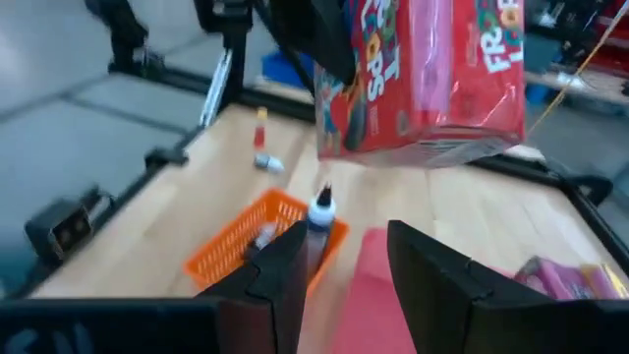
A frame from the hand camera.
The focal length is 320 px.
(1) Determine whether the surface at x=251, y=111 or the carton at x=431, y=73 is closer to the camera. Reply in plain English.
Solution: The carton at x=431, y=73 is nearer.
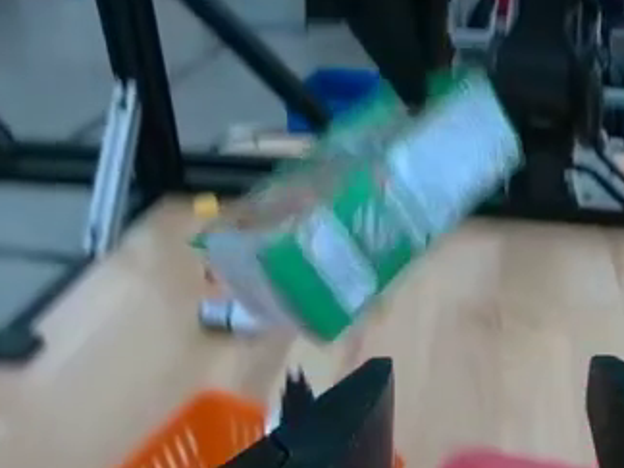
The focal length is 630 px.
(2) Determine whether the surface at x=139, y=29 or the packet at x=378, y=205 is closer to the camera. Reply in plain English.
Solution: The packet at x=378, y=205 is nearer.
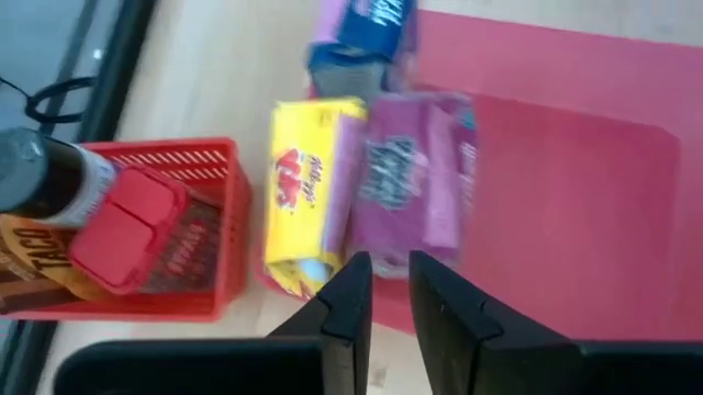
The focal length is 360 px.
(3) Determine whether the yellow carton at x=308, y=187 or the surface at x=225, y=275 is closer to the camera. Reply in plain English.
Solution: The yellow carton at x=308, y=187 is nearer.
